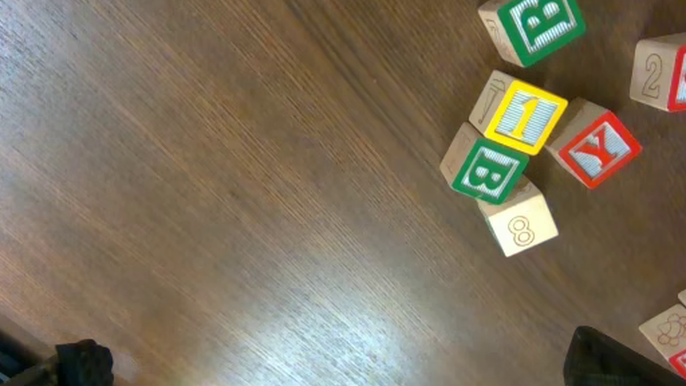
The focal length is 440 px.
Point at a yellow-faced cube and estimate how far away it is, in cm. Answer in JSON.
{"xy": [516, 114], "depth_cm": 20.8}
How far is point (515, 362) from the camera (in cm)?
31.6
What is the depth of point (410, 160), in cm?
25.2
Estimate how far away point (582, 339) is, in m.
0.083
